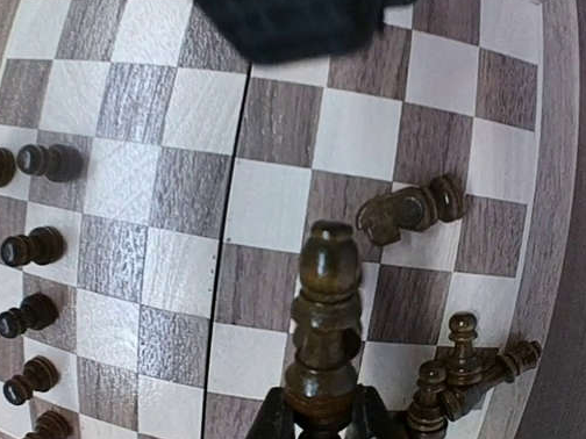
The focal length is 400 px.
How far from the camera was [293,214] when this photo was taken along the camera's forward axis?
0.463 feet

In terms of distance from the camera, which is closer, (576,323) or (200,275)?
(200,275)

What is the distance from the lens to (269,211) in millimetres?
141

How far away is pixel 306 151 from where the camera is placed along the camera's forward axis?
0.140 metres

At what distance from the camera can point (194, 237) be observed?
142 millimetres

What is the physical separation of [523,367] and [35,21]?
259 millimetres

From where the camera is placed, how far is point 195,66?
0.138m

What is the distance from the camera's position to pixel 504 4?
0.445 feet

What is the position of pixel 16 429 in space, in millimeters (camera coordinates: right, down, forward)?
(-142, 109, 149)

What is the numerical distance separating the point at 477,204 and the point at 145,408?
0.159 meters

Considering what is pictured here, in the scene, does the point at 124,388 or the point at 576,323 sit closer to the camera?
the point at 124,388

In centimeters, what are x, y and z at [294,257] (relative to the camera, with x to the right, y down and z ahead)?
(0.1, 1.4, 14.2)

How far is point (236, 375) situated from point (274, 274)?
44mm

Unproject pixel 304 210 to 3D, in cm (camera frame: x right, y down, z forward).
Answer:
(0.4, -0.3, 14.1)

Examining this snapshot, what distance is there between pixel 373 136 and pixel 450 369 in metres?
0.093

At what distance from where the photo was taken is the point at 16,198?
0.142 metres

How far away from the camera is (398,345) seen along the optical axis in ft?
0.475

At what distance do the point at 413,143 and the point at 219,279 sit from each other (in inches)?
3.44

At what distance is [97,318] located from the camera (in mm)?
144

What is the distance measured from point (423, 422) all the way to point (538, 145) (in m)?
0.121
